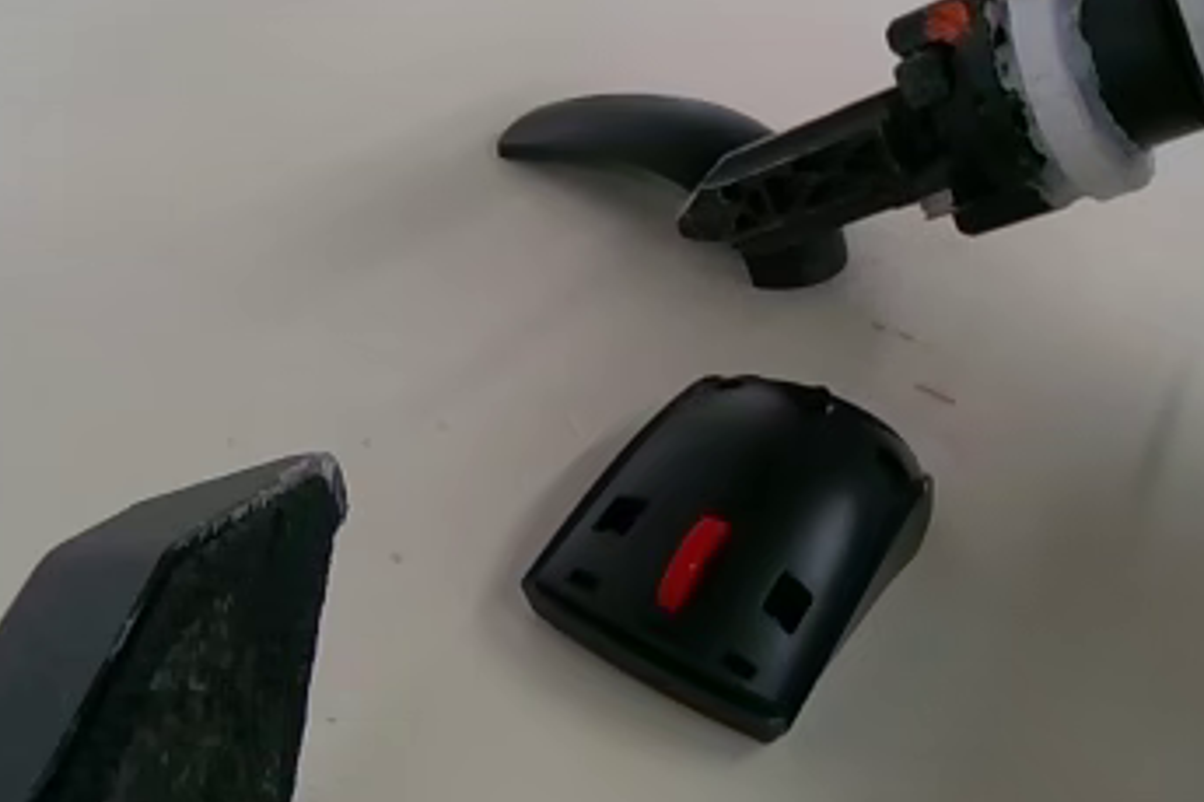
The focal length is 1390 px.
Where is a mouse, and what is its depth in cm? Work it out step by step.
Pixel: (719, 565)
Opposite edges: (619, 454), (856, 623)
Size in pixels = sqrt((856 - 619)^2 + (623 - 454)^2) = 291 px
Physical size: about 5.6 cm
Distance from the camera = focal length * physical size / size in pixels = 1390 * 5.6 / 291 = 26.7 cm
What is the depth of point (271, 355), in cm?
30.7
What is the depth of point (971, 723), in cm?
26.2
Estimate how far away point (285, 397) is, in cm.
29.6
